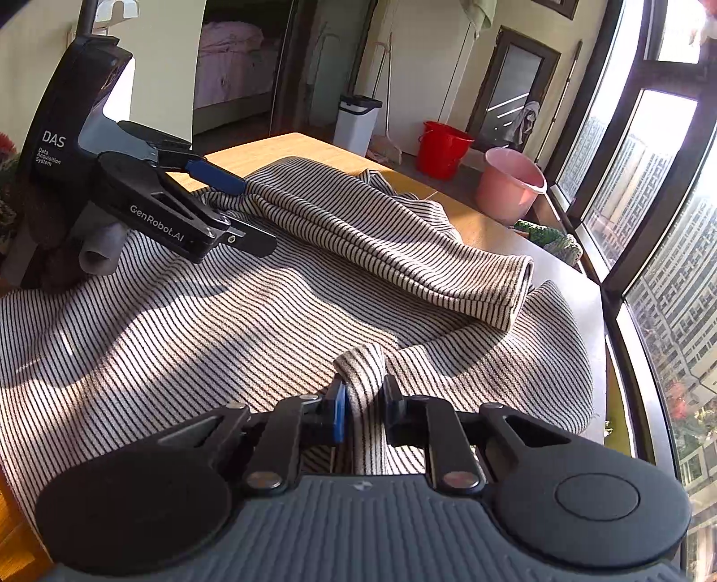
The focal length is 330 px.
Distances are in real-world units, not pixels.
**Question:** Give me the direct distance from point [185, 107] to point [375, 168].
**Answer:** approximately 650mm

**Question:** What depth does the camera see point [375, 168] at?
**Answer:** approximately 455mm

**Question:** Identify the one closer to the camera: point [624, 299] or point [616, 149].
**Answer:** point [624, 299]

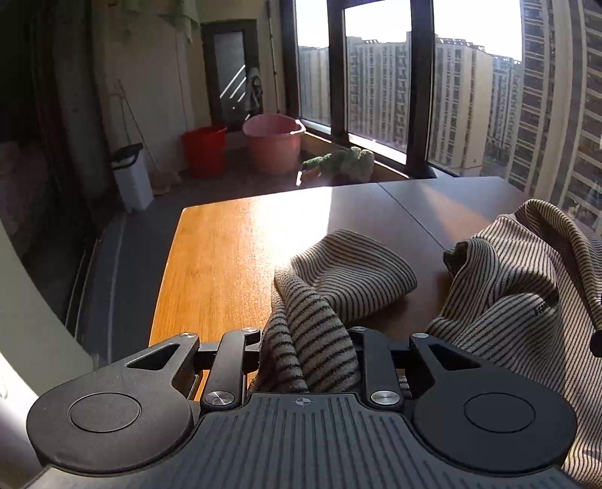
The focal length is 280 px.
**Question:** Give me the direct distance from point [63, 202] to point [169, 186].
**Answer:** approximately 867mm

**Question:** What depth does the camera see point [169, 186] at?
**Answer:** approximately 1769mm

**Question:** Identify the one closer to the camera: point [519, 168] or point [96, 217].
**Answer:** point [519, 168]

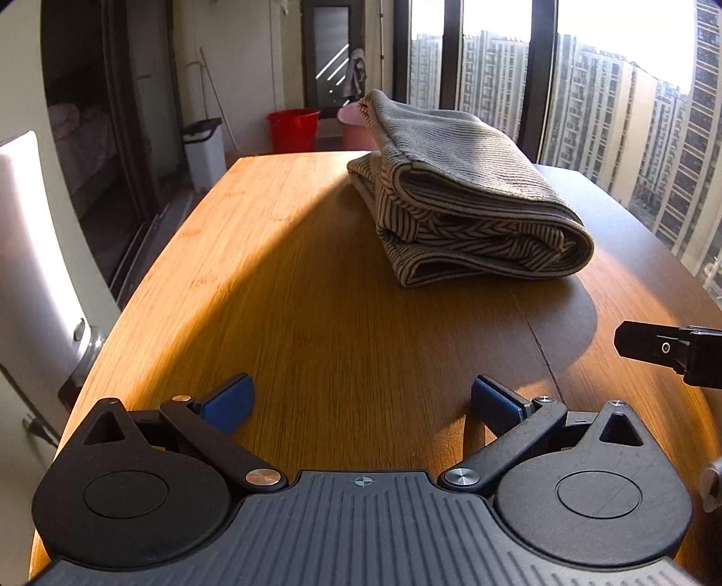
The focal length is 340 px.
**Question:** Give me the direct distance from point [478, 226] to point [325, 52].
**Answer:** approximately 2358mm

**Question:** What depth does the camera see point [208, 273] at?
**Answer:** approximately 236mm

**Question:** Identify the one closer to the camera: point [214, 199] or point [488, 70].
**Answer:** point [214, 199]

